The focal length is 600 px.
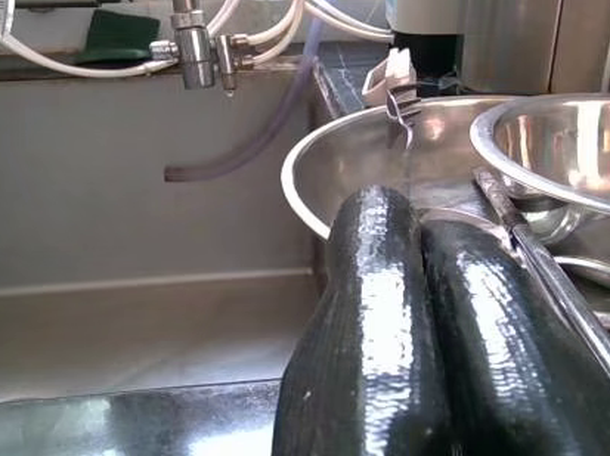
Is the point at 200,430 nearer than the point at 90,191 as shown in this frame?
Yes

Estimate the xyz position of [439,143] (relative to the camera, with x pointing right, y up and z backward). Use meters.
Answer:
(0.061, 0.039, -0.268)

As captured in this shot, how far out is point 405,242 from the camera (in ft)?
0.260

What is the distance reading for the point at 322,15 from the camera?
0.481 m

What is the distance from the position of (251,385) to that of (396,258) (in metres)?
0.090

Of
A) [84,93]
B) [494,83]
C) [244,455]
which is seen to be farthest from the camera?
[84,93]

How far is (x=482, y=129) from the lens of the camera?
20.9cm

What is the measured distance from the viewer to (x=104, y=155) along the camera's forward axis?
1.802 feet

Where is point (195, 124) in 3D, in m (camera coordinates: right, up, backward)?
(-0.098, 0.094, -0.540)

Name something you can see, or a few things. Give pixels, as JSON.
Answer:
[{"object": "long metal utensil", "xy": [563, 303]}]

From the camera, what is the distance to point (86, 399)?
0.152 meters

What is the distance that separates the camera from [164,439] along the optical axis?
13.9cm

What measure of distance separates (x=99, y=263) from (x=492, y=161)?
495 millimetres

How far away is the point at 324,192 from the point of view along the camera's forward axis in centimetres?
21.8

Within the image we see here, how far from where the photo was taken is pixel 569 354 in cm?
6.1

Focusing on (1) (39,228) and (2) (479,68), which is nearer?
(2) (479,68)

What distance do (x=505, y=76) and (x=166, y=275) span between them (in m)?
0.392

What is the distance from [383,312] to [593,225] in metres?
0.130
